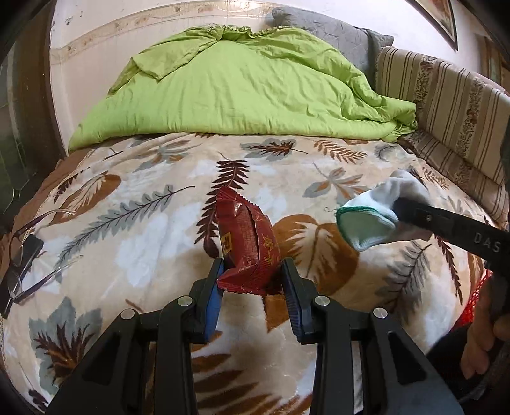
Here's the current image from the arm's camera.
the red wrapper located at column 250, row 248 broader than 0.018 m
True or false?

True.

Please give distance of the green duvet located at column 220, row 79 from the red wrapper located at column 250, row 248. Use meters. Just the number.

0.553

